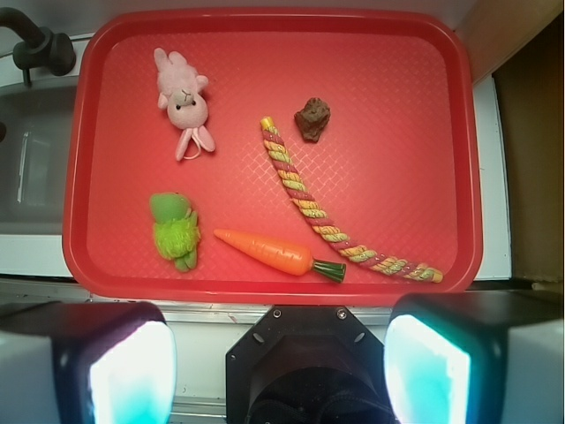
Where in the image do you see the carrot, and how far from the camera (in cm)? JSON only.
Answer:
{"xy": [274, 253], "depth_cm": 28.6}

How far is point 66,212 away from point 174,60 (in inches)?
7.71

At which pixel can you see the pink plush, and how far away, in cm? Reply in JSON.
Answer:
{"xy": [184, 102], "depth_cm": 28.6}

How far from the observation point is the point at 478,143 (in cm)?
29.9

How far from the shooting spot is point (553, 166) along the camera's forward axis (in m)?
0.24

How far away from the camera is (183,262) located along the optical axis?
29.3cm

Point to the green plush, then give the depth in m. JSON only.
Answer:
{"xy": [174, 231], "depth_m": 0.283}

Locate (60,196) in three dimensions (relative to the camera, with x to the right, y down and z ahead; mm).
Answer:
(-241, -23, 324)

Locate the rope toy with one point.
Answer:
(326, 221)

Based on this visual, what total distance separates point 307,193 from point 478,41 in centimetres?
24.7

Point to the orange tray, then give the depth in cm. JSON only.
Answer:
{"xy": [442, 132], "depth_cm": 30.1}

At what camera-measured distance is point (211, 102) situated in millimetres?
319

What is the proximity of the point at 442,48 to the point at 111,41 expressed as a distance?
38.2cm

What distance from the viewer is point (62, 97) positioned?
333 mm

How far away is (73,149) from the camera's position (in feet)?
1.00

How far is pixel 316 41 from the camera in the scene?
0.32 m

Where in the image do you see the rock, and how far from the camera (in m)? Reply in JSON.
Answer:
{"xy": [313, 118], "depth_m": 0.288}

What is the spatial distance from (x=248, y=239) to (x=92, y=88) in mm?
250

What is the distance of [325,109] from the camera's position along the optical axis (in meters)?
0.29

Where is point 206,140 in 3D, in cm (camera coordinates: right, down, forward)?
(-6.5, -7.9, 30.2)
